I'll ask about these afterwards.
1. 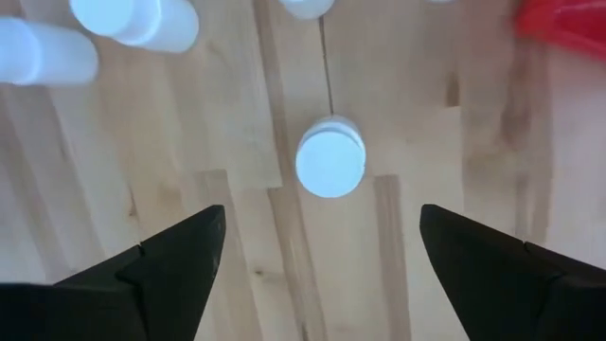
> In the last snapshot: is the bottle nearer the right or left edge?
left
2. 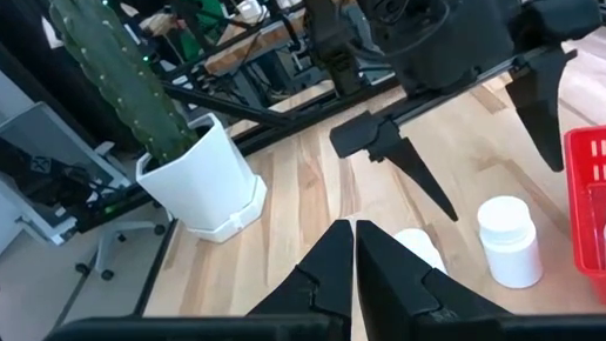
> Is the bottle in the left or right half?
right
